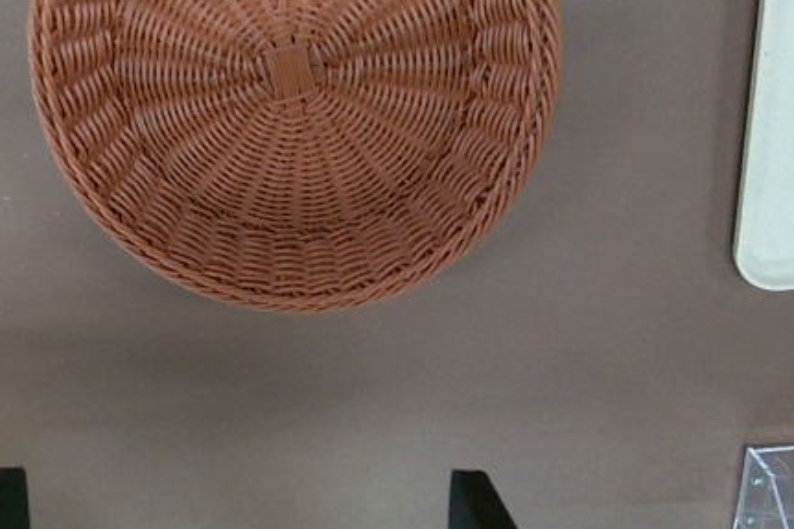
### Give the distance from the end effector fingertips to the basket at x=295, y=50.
31.4 centimetres, roughly.

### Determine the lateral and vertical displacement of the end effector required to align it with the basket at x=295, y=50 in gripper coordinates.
It's 1.2 centimetres right and 12.6 centimetres up in the gripper's frame.

